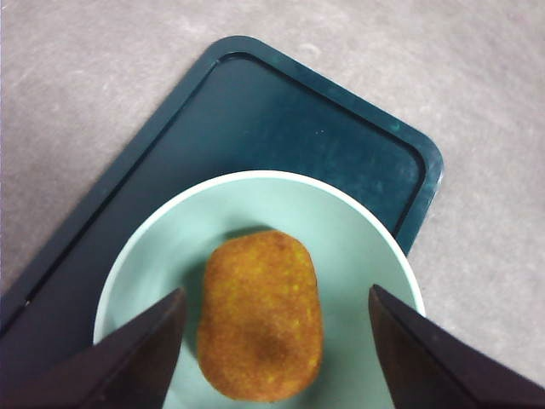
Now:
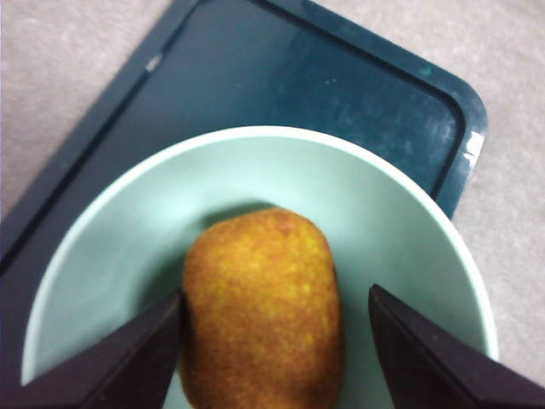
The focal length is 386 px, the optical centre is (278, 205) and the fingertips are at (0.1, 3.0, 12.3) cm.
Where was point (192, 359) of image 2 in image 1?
[211, 336]
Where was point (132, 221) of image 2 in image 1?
[168, 237]
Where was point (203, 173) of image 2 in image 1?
[220, 203]
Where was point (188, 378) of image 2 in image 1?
[206, 352]
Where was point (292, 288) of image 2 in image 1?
[286, 287]
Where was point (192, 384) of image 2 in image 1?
[209, 356]
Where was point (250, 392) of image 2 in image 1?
[253, 361]
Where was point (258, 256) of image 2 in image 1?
[261, 264]
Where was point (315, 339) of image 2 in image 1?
[301, 324]
